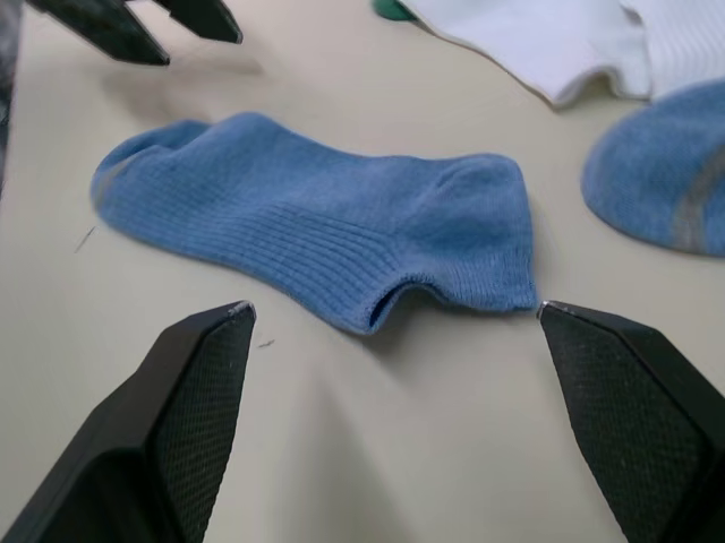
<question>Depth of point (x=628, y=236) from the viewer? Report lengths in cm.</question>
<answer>about 15.3 cm</answer>
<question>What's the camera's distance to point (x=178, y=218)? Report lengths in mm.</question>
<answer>about 181 mm</answer>
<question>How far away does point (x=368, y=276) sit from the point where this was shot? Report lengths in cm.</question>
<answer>about 14.8 cm</answer>
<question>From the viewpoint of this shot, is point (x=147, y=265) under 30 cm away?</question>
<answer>yes</answer>
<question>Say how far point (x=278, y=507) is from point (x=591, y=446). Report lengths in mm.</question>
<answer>about 75 mm</answer>
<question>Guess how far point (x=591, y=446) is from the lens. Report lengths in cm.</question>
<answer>about 8.2 cm</answer>
